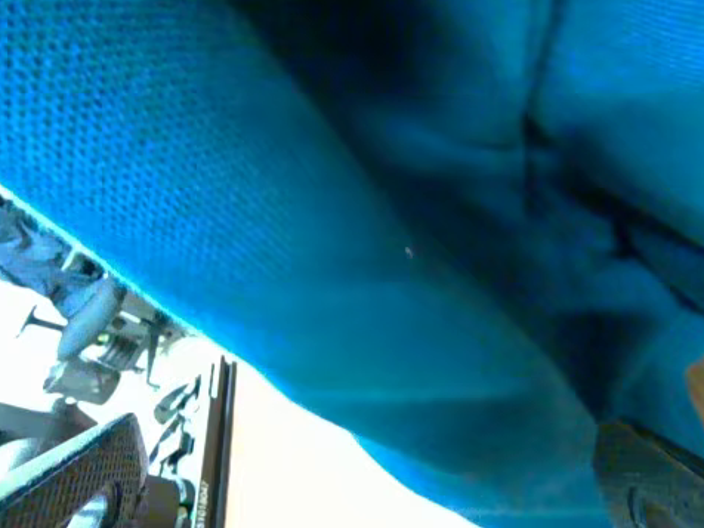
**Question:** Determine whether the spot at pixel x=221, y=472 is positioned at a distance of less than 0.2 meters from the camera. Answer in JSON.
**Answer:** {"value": false}

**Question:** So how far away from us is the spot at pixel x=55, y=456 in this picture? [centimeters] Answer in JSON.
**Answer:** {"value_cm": 7}

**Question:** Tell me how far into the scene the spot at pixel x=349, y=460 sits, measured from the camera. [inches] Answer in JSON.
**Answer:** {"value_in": 12}

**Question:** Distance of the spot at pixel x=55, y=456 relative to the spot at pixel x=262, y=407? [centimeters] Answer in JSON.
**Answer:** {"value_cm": 33}

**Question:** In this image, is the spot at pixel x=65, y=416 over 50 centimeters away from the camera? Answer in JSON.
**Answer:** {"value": false}

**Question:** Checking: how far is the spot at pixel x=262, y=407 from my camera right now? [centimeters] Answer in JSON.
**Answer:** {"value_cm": 39}

